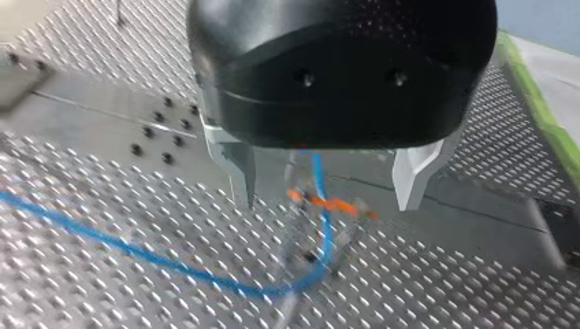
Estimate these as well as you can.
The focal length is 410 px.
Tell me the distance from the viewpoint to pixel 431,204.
46.2 cm
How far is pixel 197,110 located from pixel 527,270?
39.0 cm
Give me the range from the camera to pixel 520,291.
39.7 cm
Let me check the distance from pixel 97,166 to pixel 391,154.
33.0 cm
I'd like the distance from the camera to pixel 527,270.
42.0 cm
